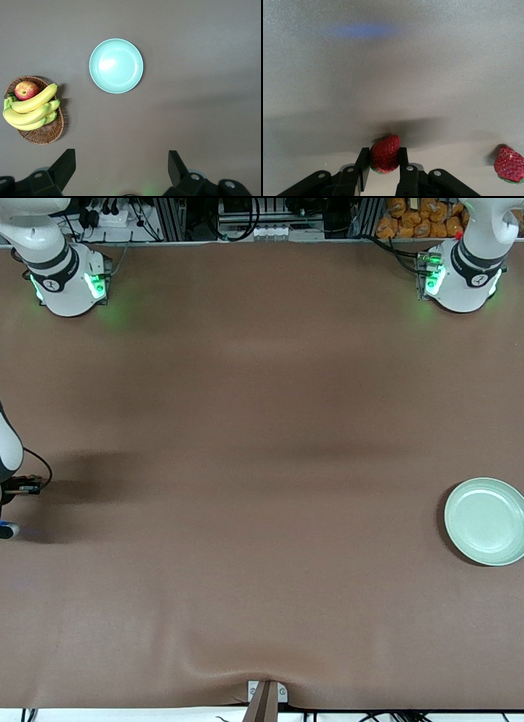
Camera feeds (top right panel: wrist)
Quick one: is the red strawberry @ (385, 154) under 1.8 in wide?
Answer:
Yes
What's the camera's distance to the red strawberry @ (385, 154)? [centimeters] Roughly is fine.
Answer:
Approximately 14 cm
